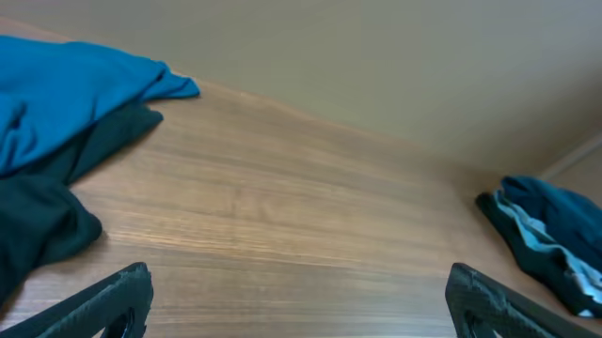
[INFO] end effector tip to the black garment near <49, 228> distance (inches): 9.0
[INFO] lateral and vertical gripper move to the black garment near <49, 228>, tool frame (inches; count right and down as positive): [-7.4, 2.6]
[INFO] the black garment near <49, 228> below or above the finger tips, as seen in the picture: above
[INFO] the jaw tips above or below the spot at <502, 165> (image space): below
